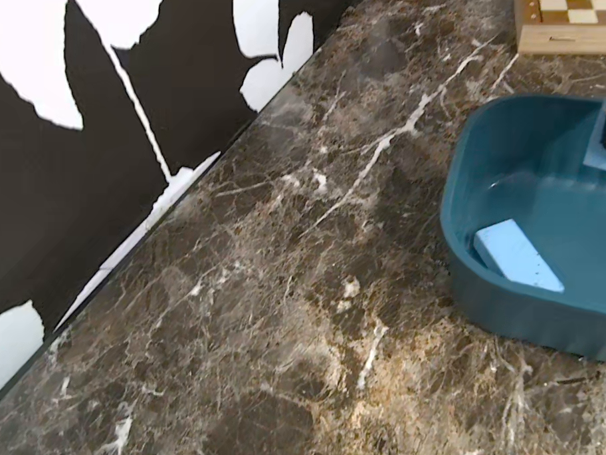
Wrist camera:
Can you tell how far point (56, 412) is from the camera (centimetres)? 28.8 cm
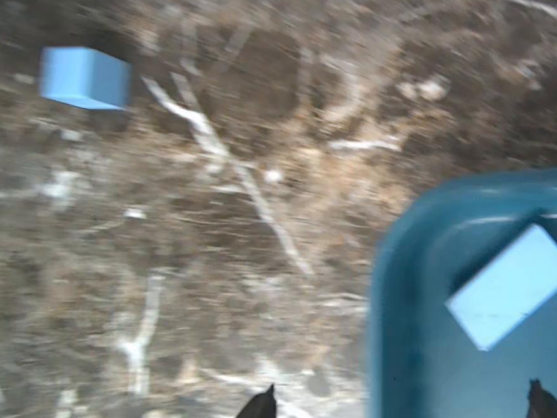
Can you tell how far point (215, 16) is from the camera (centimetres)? 29.4 cm
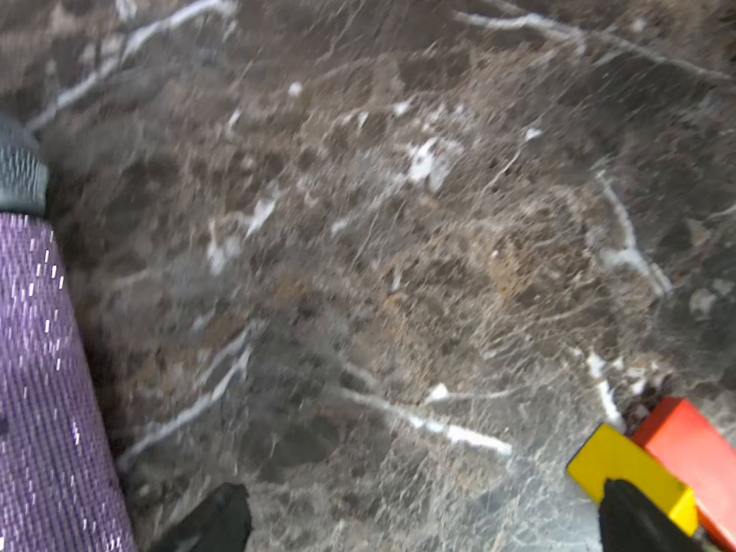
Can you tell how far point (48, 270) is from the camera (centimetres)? 19.6 cm
